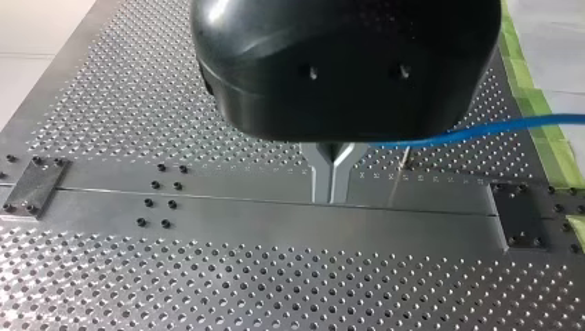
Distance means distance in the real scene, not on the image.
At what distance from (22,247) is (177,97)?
0.308 metres

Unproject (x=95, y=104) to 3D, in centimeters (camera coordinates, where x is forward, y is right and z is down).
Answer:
(66.3, -31.7, -11.7)

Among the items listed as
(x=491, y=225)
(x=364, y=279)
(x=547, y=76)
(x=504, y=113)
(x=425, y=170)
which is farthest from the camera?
(x=547, y=76)

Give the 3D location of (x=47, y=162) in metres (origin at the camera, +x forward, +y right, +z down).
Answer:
(0.577, -0.342, -0.023)

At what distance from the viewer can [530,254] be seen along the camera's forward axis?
0.503 meters

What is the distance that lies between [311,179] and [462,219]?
0.660 ft

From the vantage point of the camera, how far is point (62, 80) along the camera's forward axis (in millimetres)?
697

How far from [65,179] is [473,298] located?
1.744ft

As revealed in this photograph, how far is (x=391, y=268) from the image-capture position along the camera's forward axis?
0.489 m

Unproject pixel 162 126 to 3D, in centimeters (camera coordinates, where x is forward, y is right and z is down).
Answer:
(63.4, -20.4, -7.9)

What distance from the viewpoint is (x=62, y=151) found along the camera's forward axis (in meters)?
0.597

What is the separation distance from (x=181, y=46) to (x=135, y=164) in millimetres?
288

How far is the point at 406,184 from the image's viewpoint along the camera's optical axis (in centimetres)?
56.9

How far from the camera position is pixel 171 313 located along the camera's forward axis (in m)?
0.450

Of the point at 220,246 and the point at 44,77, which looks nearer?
the point at 220,246

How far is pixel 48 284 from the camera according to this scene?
1.537 feet

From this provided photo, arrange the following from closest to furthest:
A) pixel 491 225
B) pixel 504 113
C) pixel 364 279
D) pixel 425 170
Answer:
pixel 364 279
pixel 491 225
pixel 425 170
pixel 504 113

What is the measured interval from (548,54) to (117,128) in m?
0.763

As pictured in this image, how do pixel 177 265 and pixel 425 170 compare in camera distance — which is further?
pixel 425 170

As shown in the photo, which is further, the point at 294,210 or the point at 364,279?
the point at 294,210

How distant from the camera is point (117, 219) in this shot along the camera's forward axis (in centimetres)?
52.4

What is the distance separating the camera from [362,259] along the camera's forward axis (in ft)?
1.623

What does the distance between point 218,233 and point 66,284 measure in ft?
0.571
